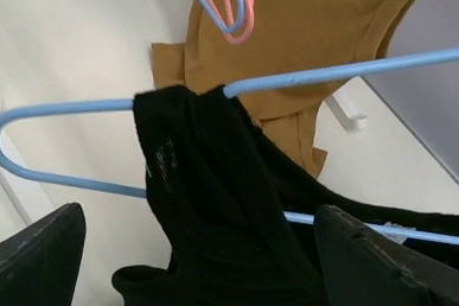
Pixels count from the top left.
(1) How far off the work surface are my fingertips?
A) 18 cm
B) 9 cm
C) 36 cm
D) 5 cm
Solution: C
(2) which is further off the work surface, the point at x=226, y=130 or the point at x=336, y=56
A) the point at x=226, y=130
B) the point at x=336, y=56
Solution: A
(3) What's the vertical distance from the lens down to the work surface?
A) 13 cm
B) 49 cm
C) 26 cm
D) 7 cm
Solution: B
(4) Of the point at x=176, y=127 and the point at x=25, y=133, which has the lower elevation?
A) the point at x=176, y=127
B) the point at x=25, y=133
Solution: B
